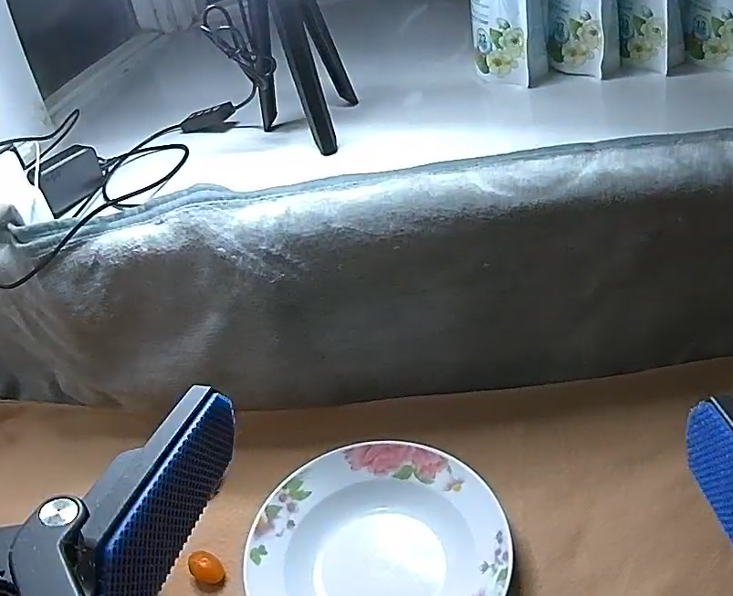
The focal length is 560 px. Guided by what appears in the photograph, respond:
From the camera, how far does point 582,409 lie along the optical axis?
39.1 centimetres

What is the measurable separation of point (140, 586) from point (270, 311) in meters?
0.299

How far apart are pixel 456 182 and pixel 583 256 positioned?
9.1 centimetres

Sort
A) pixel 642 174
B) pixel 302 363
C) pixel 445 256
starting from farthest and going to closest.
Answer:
pixel 302 363 > pixel 445 256 > pixel 642 174

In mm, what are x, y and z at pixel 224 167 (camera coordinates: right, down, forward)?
(-118, -103, 441)

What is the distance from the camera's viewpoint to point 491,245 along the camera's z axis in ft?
1.077

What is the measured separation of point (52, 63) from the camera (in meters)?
0.731

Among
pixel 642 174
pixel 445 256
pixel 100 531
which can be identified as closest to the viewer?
pixel 100 531

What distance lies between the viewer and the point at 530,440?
39.0 cm

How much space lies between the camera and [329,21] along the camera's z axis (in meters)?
0.734

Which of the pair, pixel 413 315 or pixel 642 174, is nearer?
pixel 642 174

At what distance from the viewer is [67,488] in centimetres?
46.4

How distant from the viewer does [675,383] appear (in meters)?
0.378

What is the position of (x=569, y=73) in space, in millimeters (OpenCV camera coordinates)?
(170, -191, 428)

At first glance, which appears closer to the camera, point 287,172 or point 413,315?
point 413,315

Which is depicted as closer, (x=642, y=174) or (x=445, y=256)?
(x=642, y=174)

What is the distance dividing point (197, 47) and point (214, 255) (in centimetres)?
61.0

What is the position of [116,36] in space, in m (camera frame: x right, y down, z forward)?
(-0.483, -0.461, 0.889)

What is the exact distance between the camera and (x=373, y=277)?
13.90 inches

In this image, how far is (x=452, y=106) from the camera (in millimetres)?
429

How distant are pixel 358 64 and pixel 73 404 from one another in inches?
18.45

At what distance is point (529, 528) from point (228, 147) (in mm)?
386

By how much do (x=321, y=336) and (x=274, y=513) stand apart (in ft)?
0.436
